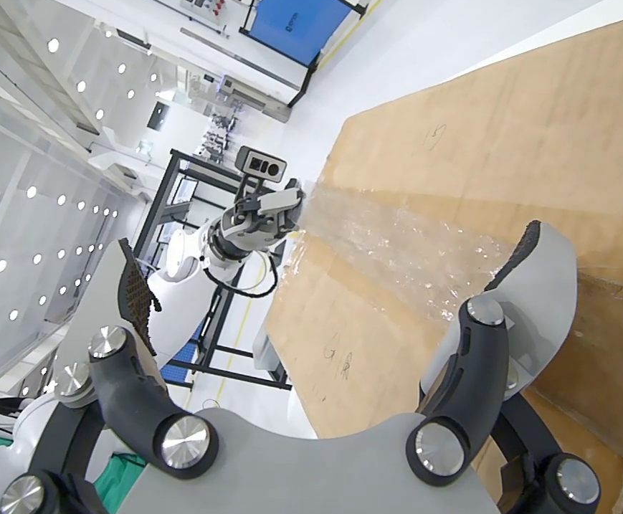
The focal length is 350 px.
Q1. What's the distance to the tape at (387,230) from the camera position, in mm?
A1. 218 mm

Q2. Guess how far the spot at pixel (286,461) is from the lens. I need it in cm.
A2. 6.1 cm

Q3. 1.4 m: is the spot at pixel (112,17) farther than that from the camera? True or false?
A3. True

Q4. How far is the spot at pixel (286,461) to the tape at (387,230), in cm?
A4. 17.1 cm

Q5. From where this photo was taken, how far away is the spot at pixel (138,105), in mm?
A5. 5213 mm

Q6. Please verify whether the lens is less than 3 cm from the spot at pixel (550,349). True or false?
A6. False

